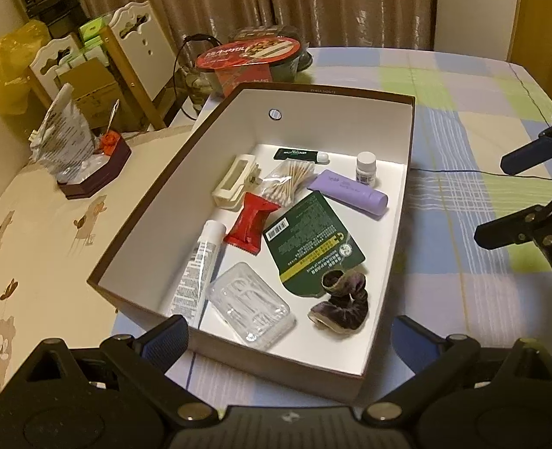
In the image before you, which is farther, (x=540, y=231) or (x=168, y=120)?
(x=168, y=120)

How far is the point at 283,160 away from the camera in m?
0.484

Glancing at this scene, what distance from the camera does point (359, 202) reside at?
0.389m

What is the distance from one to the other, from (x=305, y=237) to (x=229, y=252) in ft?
0.317

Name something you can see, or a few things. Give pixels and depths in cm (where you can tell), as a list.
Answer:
- noodle bowl (249, 61): 53.3 cm
- green sachet (312, 244): 35.3 cm
- lilac tube (346, 190): 40.0 cm
- clear plastic case (251, 305)
- purple scrunchie (340, 299): 30.1 cm
- brown box (253, 355): 21.1 cm

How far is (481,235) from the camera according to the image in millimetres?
175

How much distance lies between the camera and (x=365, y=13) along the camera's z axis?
134.0 centimetres

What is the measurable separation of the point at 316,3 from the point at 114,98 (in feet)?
3.471

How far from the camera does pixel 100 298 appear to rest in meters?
0.711

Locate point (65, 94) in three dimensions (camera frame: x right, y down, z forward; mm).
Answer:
(-740, -464, 887)

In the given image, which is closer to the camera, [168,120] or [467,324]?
[467,324]

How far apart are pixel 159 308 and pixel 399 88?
1.889ft

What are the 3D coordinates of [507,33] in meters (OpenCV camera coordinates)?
(0.637, -0.552, 0.611)

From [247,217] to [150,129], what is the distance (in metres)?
1.042

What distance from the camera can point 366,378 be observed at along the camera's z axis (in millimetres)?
273

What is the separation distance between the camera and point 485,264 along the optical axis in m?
0.322

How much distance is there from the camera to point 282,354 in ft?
0.997

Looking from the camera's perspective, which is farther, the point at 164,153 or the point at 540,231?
the point at 164,153
